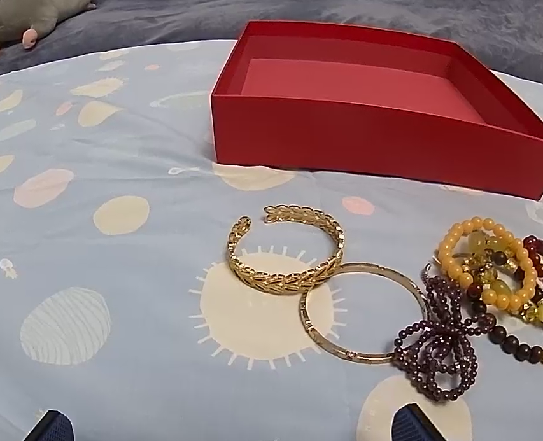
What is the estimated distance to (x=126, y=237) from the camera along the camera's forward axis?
8.05 inches

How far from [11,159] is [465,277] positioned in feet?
1.125

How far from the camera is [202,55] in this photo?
1.485 feet

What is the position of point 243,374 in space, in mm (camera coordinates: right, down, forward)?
(-11, 60, 146)

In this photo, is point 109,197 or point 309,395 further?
point 109,197

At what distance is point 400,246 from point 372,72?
0.278 metres

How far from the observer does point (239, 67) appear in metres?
0.335

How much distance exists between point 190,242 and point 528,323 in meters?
0.184

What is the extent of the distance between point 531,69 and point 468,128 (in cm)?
96.9

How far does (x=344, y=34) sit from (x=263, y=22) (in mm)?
89

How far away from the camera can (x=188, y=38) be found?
863 millimetres

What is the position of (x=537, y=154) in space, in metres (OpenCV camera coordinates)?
(0.182, -0.054, 0.222)

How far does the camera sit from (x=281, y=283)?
0.584 ft

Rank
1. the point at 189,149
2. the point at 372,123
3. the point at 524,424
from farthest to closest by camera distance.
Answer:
1. the point at 189,149
2. the point at 372,123
3. the point at 524,424

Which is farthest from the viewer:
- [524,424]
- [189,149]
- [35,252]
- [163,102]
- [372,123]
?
[163,102]

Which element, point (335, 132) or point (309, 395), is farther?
point (335, 132)

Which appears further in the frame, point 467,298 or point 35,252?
point 35,252

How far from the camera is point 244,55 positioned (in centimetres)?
36.2

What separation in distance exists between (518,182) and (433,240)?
100mm

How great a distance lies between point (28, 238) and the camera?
0.671 ft

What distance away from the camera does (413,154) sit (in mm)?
237

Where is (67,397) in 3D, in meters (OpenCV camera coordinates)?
(-0.084, 0.070, 0.133)

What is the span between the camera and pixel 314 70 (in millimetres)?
400
